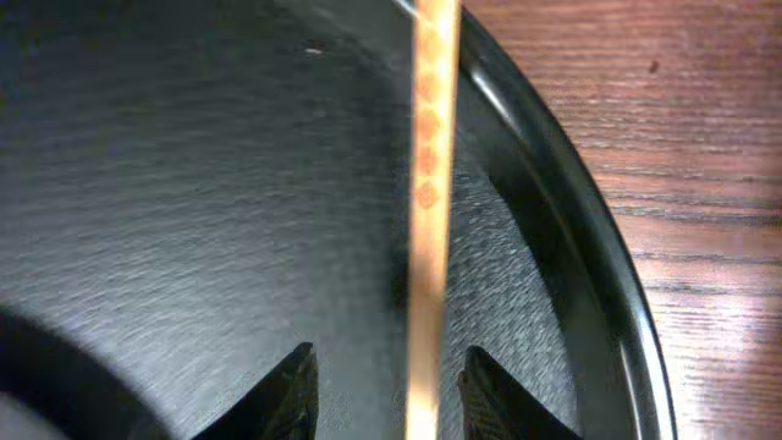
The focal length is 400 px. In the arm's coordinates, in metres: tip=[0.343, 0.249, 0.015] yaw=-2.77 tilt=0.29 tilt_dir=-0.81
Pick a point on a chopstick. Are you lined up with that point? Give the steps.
Chopstick: pixel (429, 185)
Where the gripper would land: (396, 325)
Offset right in the image ~ 0.009 m
Offset up in the image ~ 0.043 m
Image right, in the arm's axes = (cos(yaw), sin(yaw)) = (cos(-2.77), sin(-2.77)) = (-0.932, -0.363)
Image up, in the arm's axes = (-sin(yaw), cos(yaw)) = (0.363, -0.932)
Move = offset right * image right + offset up * image up = 0.009 * (-0.932, -0.363) + 0.043 * (0.363, -0.932) = (0.007, -0.043) m
Target = tip + move = (0.343, 0.249) + (0.007, -0.043) = (0.350, 0.206) m
Distance to move = sqrt(0.007**2 + (-0.043)**2) = 0.044 m
Lined up (within 0.02 m)? 0.044 >= 0.02, so no
